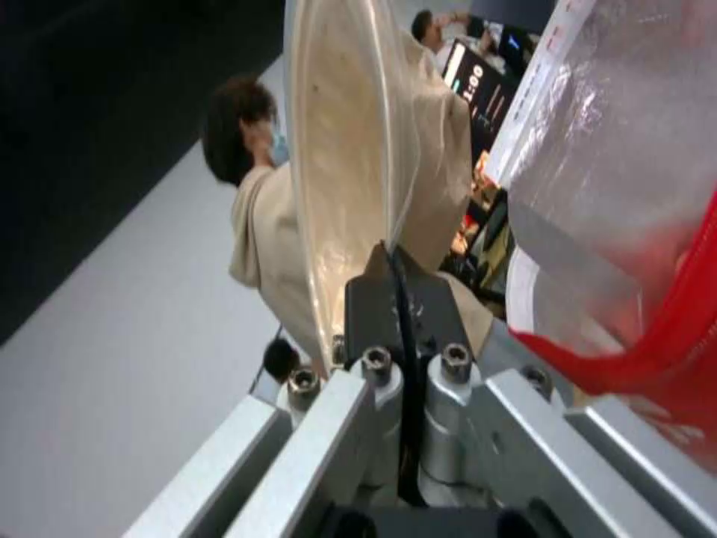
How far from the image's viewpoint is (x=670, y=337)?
0.599ft

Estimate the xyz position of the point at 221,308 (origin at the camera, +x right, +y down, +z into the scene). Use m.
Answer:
(-1.136, 0.246, 3.010)

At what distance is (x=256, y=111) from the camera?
1.059 meters

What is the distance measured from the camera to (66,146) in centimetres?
291.2

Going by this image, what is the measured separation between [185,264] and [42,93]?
1.388m

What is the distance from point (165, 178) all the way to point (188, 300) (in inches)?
43.67

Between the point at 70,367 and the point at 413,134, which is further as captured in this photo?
the point at 70,367

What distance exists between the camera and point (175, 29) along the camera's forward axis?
11.183 ft

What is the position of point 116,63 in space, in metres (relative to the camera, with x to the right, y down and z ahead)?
(-2.064, -1.314, 3.072)

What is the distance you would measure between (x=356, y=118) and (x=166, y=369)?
120.99 inches

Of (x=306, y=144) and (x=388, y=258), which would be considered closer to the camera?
(x=388, y=258)

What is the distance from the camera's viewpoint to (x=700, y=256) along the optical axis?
166 millimetres

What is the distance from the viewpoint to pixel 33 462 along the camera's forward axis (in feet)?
8.274

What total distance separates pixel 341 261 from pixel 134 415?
3074mm

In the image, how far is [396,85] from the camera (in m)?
0.143

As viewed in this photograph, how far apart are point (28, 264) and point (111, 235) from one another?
0.601m

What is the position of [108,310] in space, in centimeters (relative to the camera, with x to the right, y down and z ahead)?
(-205.8, 25.5, 296.5)

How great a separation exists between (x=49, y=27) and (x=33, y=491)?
250.7 cm

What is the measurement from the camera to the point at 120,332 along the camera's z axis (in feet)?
9.497

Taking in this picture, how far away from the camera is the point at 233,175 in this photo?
3.581ft

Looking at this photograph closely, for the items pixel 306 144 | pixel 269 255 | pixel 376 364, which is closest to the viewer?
pixel 376 364

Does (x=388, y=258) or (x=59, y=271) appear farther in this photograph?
(x=59, y=271)

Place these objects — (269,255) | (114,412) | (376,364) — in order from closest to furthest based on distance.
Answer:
(376,364)
(269,255)
(114,412)
